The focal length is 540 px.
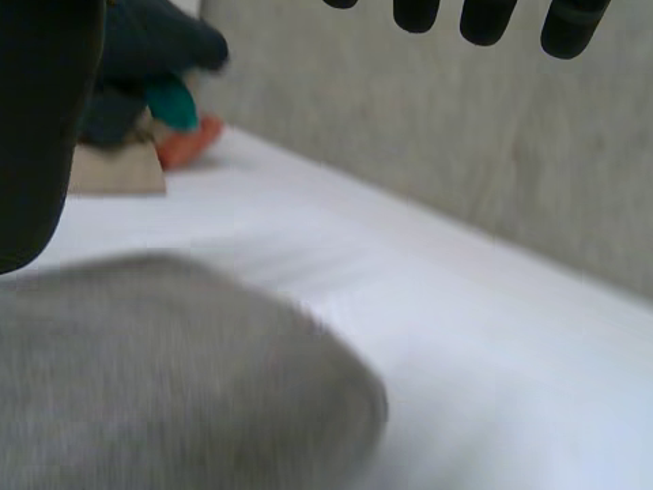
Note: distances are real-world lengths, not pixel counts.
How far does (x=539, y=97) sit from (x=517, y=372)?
37.3 centimetres

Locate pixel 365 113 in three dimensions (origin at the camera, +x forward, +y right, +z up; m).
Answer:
(0.761, 0.055, 0.188)

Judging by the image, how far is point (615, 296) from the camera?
1.955 feet

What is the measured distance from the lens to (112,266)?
0.37m

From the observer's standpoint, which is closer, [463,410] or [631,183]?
[463,410]

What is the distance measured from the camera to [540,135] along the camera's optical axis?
63.1 cm

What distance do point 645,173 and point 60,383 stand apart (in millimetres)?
586

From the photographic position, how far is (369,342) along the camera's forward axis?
36.9 centimetres

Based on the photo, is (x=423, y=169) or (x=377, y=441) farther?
(x=423, y=169)

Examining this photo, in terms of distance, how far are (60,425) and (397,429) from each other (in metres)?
0.17

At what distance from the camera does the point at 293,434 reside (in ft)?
0.88

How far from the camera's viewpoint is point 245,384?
29.1 centimetres

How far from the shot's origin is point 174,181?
22.48 inches

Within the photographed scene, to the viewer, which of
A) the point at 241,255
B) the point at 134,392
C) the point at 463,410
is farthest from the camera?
the point at 241,255

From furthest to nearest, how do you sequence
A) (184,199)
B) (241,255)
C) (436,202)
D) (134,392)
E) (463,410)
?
(436,202), (184,199), (241,255), (463,410), (134,392)

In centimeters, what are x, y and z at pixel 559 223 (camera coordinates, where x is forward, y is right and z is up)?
(63.7, 27.6, 2.5)

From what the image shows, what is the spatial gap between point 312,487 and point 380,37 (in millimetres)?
626

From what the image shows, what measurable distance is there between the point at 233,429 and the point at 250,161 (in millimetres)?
512

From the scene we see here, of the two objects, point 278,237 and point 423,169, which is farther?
point 423,169

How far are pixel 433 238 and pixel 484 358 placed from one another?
247 millimetres

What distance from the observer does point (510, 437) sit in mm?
313

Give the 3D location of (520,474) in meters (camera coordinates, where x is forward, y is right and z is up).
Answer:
(0.287, 0.102, -0.120)

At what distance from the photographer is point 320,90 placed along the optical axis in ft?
2.62
